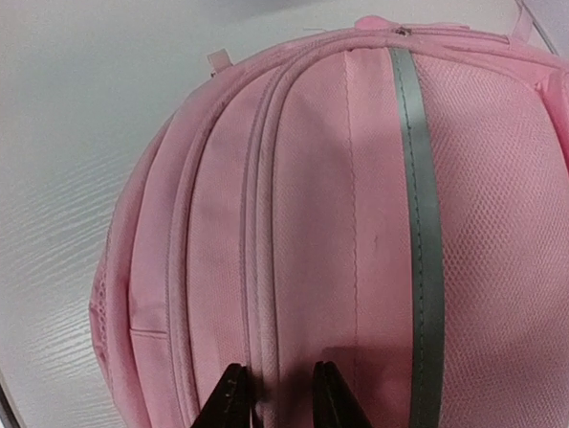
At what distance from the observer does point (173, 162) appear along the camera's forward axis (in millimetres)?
133

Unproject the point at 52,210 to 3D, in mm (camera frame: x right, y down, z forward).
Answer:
(-182, -2, 214)

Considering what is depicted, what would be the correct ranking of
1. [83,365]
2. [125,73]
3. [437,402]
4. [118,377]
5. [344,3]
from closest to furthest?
[437,402] < [118,377] < [83,365] < [125,73] < [344,3]

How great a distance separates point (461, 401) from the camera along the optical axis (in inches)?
3.61

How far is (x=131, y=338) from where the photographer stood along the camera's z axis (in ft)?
0.436

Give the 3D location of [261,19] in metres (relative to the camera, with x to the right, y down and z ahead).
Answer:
(-0.020, -0.172, 0.257)

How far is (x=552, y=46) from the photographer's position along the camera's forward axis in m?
0.315

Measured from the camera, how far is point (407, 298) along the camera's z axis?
0.311 ft

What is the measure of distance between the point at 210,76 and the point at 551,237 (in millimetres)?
249

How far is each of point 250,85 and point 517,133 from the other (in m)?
0.116

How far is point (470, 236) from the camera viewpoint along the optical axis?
102mm

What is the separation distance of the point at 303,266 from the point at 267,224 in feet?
0.052

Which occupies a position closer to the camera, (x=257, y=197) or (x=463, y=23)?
(x=257, y=197)

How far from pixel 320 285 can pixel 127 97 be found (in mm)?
227

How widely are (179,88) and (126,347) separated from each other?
7.61 inches

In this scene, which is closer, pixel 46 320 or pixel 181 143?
pixel 181 143

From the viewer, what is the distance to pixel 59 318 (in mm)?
202

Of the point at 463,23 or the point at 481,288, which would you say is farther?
the point at 463,23

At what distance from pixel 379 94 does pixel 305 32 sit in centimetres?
19.0

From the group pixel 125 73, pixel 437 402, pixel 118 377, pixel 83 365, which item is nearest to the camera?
pixel 437 402

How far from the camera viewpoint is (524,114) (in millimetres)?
116

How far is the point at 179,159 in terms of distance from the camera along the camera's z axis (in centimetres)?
13.2

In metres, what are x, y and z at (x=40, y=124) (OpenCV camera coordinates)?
(-0.210, -0.076, 0.223)
